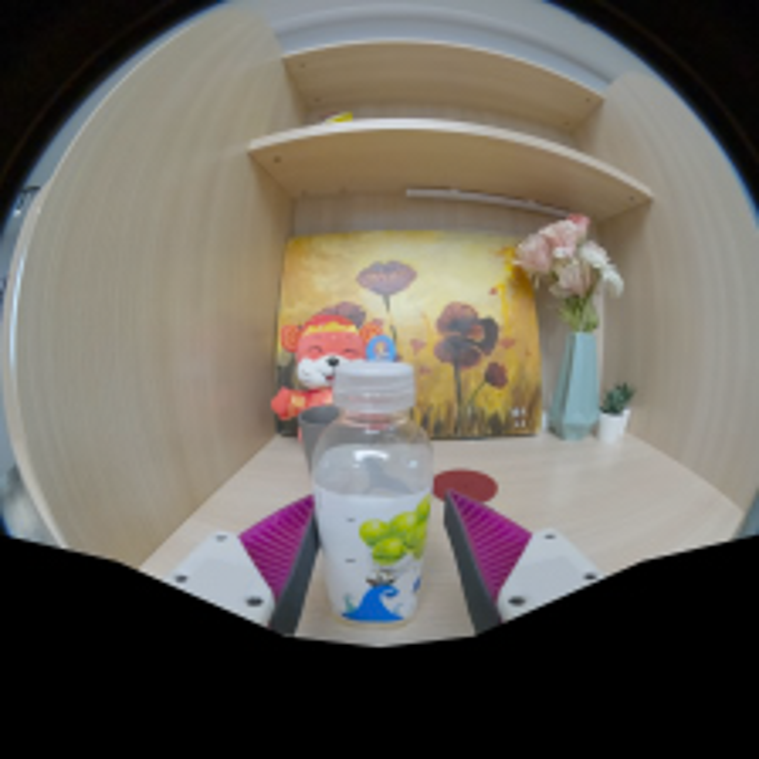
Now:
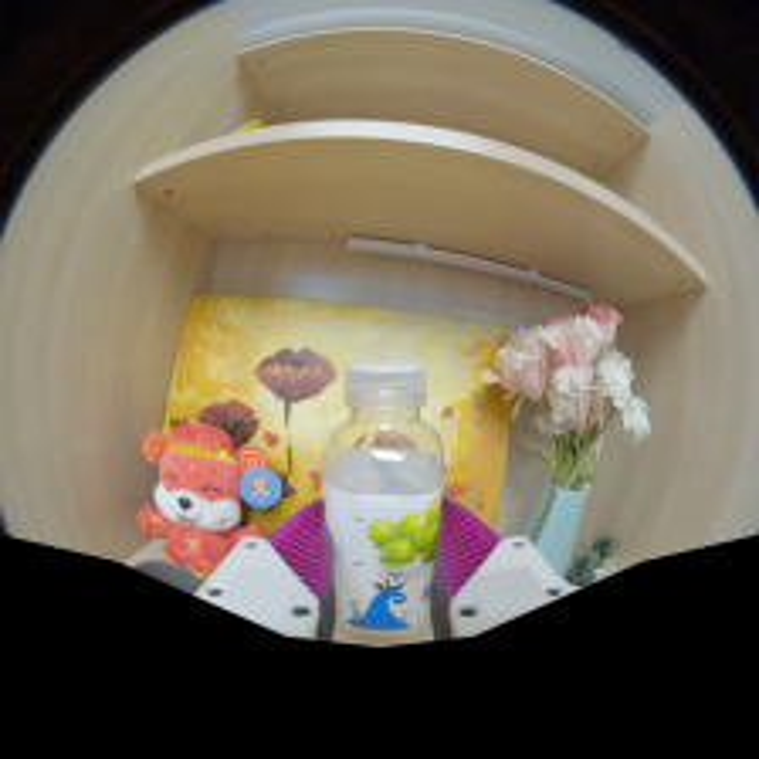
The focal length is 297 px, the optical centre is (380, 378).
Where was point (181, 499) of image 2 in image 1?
[329, 360]
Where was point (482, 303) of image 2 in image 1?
[500, 224]
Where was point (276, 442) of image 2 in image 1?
[381, 323]
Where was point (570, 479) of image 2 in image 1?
[582, 325]
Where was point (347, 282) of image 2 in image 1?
[407, 218]
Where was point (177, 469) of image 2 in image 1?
[321, 341]
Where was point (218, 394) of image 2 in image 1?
[327, 301]
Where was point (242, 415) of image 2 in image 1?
[351, 310]
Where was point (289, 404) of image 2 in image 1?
[388, 297]
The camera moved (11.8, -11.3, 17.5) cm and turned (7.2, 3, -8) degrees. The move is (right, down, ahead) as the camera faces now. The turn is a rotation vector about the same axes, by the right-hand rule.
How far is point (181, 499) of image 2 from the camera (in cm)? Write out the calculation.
In image 1: (329, 360)
Lens distortion: too large to triangulate
Depth ~ 24.1 cm
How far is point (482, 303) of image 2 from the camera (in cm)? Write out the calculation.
In image 1: (500, 224)
Lens distortion: too large to triangulate
Depth ~ 42.3 cm
